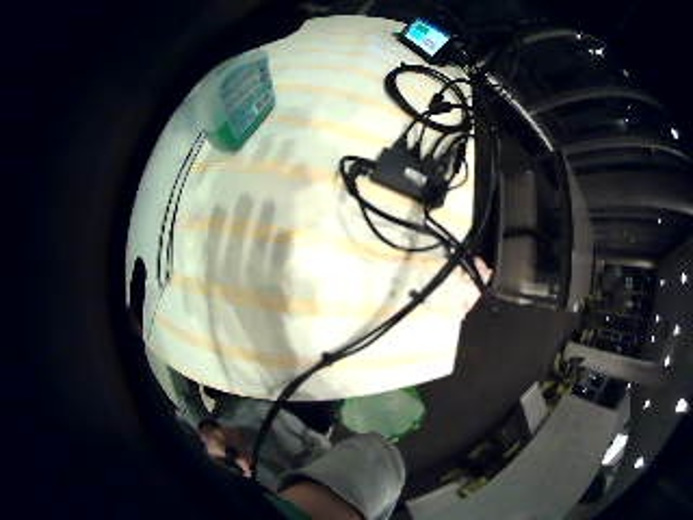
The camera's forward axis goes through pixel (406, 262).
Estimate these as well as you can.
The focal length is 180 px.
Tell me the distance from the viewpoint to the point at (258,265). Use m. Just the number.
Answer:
0.136
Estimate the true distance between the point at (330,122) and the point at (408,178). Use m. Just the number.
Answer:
0.122
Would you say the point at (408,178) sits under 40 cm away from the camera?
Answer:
Yes
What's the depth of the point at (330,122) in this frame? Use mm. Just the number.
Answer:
155
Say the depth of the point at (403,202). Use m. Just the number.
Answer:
0.207
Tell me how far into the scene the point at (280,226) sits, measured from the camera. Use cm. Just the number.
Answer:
14.5
